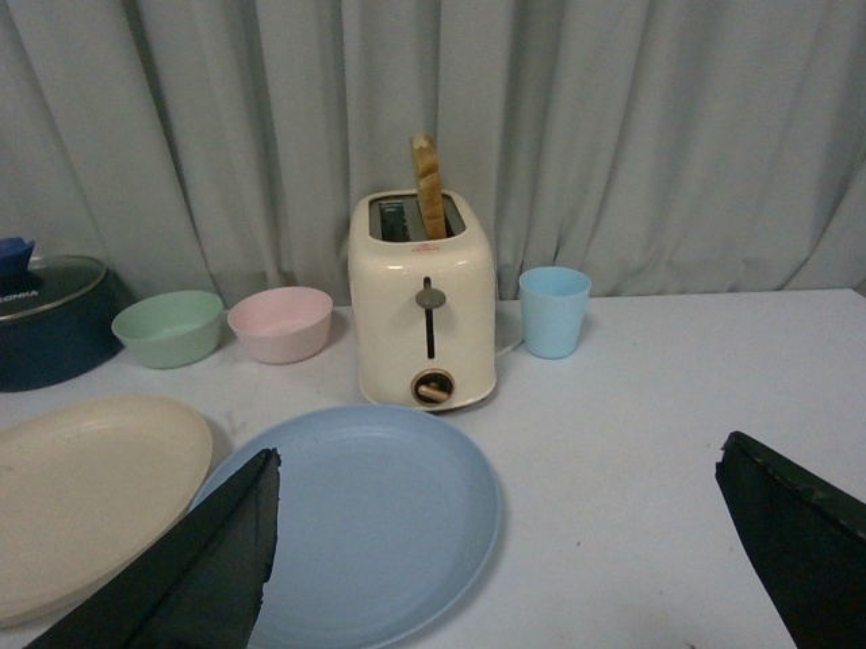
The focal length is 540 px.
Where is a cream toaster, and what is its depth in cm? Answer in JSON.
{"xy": [422, 291], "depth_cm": 43.1}
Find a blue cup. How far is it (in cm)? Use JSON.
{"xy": [543, 284], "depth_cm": 61.5}
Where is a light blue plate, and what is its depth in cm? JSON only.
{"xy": [393, 507], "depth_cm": 41.8}
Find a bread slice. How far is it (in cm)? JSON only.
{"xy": [425, 156], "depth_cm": 47.7}
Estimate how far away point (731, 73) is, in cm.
56.2
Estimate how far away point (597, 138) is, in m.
0.581
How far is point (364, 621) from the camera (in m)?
0.338
